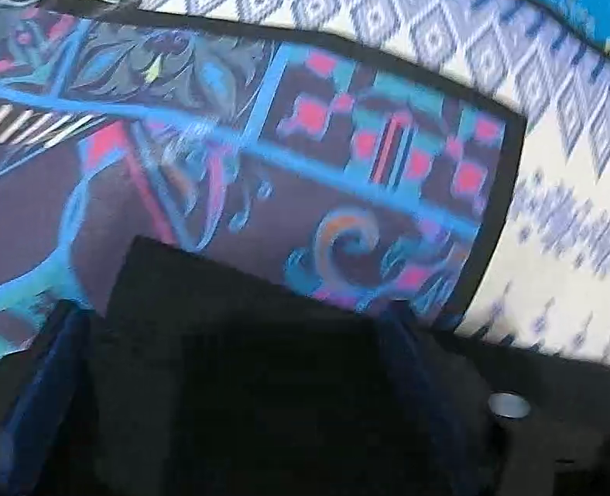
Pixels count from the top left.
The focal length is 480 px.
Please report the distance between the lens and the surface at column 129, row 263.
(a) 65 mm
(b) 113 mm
b

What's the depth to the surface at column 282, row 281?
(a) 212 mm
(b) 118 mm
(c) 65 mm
b

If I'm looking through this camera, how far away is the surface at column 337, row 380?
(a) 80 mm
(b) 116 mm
b

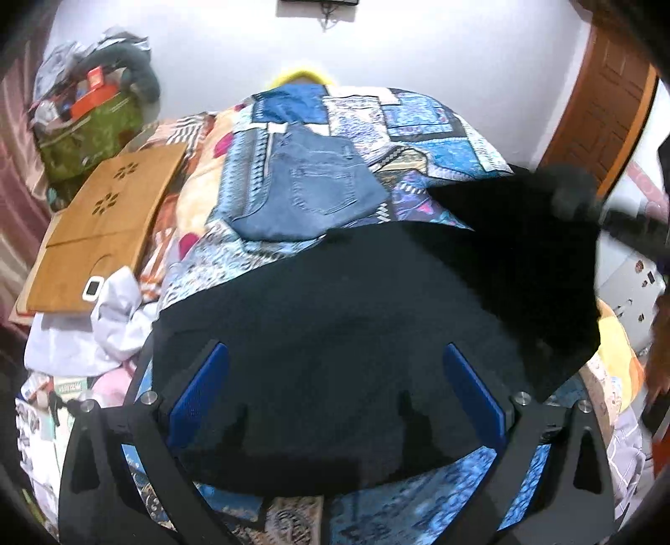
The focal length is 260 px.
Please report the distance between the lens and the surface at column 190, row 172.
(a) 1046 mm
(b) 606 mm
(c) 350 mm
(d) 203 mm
b

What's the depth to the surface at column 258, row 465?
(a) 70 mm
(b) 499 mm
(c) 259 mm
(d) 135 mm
d

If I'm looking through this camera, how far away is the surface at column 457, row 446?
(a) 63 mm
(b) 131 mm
b

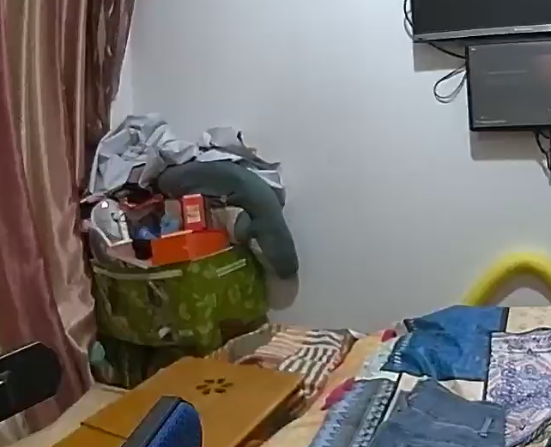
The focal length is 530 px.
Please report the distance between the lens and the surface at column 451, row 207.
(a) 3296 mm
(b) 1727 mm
b

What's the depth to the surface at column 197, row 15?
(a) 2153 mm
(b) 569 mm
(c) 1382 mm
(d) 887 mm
a

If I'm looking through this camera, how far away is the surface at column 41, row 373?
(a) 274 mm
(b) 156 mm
a

